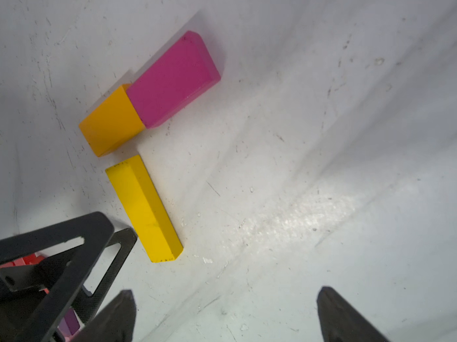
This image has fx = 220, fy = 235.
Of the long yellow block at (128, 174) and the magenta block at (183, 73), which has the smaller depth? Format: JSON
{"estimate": "magenta block"}
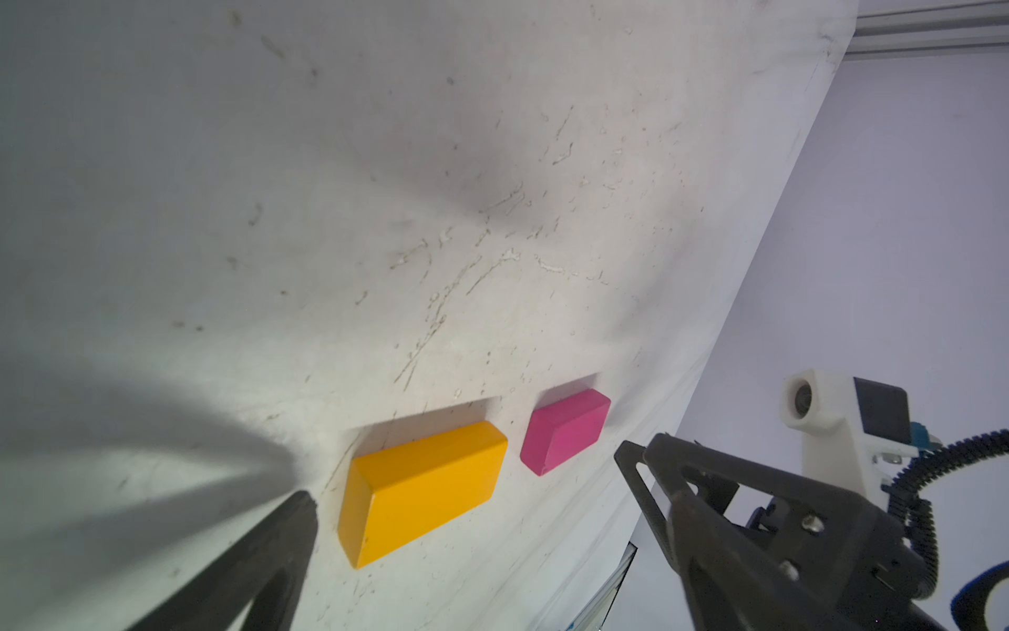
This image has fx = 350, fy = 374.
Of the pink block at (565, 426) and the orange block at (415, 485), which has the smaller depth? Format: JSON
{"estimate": "orange block"}
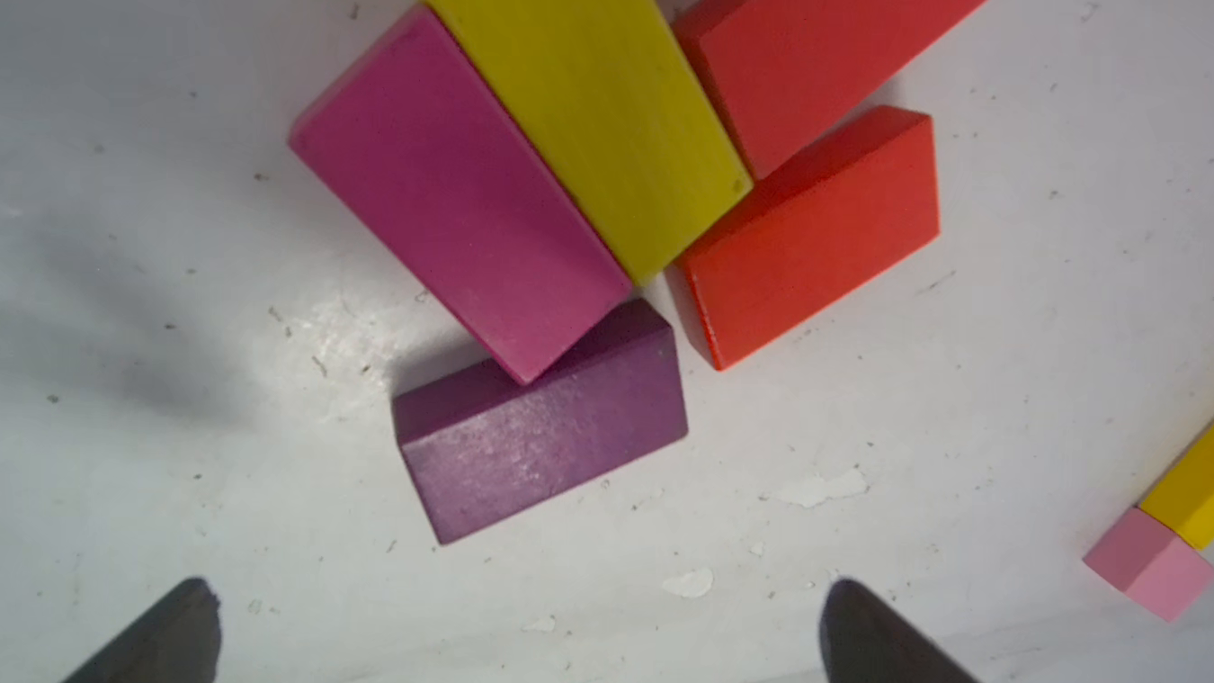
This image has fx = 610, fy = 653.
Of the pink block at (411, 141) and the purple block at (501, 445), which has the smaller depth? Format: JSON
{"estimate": "pink block"}
